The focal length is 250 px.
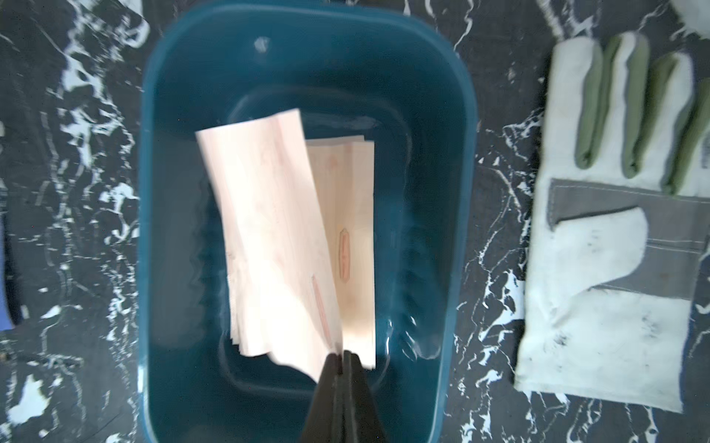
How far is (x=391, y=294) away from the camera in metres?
0.189

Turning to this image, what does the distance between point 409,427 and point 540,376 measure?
0.127 metres

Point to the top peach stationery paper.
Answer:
(269,230)

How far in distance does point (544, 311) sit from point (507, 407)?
0.274ft

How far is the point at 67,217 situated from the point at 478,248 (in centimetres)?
31.4

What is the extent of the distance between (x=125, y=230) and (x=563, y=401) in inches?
14.75

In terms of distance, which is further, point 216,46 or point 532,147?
point 532,147

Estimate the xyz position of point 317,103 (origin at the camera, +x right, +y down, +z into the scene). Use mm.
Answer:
(-19, -81, 179)

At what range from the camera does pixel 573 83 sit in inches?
7.09

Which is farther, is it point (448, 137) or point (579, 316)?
point (579, 316)

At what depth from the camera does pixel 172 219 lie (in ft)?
0.457

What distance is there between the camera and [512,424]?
20.9 centimetres

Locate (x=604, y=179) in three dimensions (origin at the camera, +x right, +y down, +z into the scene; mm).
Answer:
(195, -32, 186)

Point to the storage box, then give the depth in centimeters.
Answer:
[442,192], 15.0 centimeters

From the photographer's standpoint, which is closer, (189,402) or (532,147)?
(189,402)

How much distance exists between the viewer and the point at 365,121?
18.2 cm

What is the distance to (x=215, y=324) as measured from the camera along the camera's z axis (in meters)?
0.184

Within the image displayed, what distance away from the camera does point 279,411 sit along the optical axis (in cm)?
18.3

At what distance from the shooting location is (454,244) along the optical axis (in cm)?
13.4
